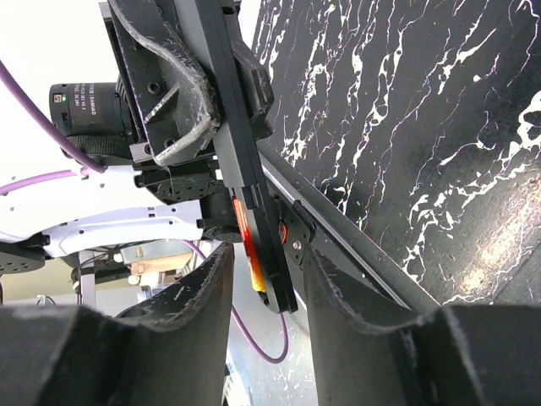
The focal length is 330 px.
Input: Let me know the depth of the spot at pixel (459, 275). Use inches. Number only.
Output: 11.9
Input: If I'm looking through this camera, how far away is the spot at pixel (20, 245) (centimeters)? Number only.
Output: 37.4
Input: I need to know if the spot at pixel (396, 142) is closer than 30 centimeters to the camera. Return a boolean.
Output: False
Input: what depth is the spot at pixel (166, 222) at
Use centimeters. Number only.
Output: 44.6
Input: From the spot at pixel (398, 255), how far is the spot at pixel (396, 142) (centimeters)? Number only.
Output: 12.3
